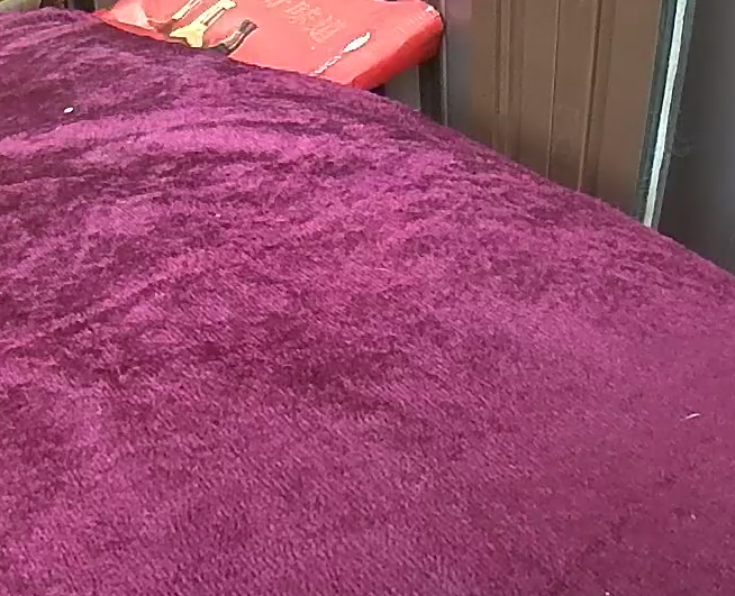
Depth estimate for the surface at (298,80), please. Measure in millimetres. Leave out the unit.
270
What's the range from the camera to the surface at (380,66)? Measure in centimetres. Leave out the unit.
55.1
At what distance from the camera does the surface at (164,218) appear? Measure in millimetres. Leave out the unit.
201
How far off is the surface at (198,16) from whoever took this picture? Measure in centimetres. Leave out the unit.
63.9
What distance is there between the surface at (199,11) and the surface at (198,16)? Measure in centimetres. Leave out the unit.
0.7
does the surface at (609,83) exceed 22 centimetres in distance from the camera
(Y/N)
Y
